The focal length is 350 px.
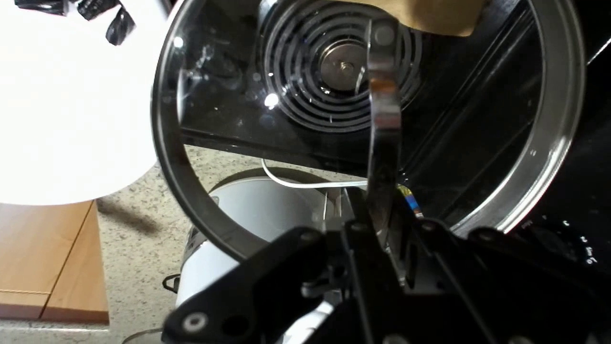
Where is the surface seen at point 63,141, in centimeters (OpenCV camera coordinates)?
(-22.8, -2.9, 32.7)

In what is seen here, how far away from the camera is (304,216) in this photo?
53.4 cm

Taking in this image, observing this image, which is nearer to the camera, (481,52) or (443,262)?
(443,262)

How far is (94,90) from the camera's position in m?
0.344

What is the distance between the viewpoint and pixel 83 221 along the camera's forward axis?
1182 mm

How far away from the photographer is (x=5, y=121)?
32.2 cm

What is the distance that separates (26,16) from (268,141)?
0.283 meters

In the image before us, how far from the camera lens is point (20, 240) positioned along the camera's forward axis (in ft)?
3.517

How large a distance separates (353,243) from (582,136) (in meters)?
0.304

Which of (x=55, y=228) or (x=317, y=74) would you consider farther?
(x=55, y=228)

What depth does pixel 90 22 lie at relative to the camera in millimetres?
338

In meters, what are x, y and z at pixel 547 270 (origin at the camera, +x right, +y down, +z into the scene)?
(0.069, 0.028, 0.102)

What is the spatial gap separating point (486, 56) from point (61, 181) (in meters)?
0.469

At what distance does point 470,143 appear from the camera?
1.479 ft

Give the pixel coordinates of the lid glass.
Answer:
(229, 110)

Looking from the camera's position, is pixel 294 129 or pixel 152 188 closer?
pixel 294 129

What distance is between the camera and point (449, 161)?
1.573 ft

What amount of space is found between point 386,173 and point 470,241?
0.136ft
